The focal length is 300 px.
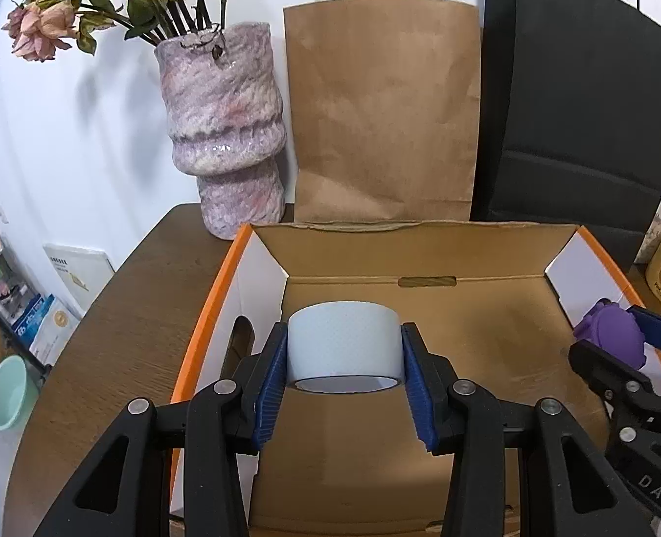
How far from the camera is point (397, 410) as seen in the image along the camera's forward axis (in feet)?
0.617

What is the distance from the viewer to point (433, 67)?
223 mm

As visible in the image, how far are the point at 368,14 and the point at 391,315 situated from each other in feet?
0.903

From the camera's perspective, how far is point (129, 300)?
278mm

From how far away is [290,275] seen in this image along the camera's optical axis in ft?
0.926

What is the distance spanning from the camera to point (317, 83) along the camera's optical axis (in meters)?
0.267

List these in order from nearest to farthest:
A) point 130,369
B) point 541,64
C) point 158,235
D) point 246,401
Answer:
point 246,401, point 541,64, point 130,369, point 158,235

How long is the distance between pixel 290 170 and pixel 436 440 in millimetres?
349

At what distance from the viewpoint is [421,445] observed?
167 millimetres

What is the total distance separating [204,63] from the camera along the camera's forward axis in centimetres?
19.9

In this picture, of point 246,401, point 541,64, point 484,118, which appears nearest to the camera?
point 246,401

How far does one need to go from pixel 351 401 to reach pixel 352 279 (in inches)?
4.68

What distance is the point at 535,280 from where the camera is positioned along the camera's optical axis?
0.265 m

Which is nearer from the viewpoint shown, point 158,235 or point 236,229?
point 236,229

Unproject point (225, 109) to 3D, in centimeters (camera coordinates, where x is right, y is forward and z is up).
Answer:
(-9.6, 23.2, 14.1)

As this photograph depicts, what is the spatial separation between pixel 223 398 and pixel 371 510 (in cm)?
13.9

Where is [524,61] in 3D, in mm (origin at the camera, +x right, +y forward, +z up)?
(160, 166, 169)

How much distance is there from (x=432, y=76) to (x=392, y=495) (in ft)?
1.102

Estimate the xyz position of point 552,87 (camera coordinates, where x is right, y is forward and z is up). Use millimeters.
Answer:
(191, 171, 154)

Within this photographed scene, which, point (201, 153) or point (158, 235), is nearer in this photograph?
point (201, 153)

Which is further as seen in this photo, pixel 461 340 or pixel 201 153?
pixel 201 153

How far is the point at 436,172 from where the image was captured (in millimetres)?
281

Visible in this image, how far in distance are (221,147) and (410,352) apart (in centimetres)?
24.9
